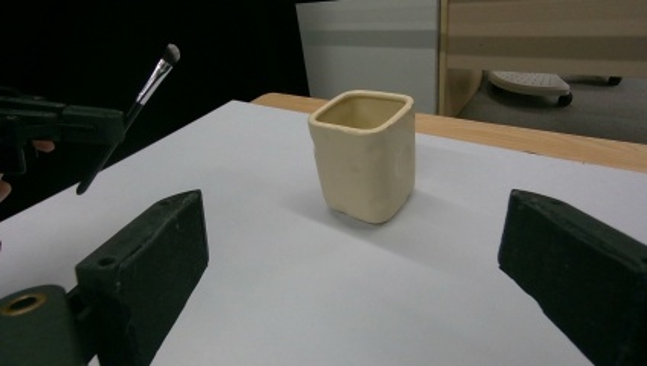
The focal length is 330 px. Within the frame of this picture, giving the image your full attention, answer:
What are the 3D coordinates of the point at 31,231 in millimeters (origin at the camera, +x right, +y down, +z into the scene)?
(-377, 63, 425)

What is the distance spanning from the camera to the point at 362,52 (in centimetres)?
160.7

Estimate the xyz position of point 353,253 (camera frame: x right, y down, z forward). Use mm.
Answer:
(28, 66, 307)

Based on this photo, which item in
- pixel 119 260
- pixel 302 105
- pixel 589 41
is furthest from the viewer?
pixel 589 41

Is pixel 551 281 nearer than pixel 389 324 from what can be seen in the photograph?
Yes

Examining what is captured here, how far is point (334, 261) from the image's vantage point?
0.30 m

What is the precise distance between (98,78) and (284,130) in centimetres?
97.5

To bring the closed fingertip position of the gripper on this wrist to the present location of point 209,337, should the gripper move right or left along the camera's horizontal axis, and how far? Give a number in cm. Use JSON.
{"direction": "left", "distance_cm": 9.8}

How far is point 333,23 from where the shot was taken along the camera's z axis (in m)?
1.61

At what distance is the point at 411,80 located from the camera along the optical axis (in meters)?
1.55

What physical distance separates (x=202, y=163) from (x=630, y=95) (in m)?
2.04

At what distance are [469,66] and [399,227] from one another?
4.319 feet

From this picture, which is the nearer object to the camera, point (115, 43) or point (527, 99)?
point (115, 43)

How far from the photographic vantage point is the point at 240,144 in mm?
531

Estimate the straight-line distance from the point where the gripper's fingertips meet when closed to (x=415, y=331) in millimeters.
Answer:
171

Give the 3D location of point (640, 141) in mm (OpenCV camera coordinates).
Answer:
(1271, -167, 1321)

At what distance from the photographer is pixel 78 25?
1.06 meters

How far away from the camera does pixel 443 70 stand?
1.46 meters

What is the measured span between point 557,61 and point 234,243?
1.37m

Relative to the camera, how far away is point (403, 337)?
0.773 ft

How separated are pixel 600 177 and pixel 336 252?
0.910 ft

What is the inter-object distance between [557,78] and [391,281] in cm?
186.2

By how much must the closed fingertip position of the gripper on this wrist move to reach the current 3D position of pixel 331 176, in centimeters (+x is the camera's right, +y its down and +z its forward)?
(0.0, -1.3, 20.6)

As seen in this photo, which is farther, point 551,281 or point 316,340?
point 316,340

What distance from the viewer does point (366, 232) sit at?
0.33 meters

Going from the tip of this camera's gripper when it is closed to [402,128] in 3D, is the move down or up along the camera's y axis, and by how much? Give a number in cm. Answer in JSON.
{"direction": "up", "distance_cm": 5.3}

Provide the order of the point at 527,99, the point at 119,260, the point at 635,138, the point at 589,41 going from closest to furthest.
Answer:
the point at 119,260
the point at 589,41
the point at 635,138
the point at 527,99
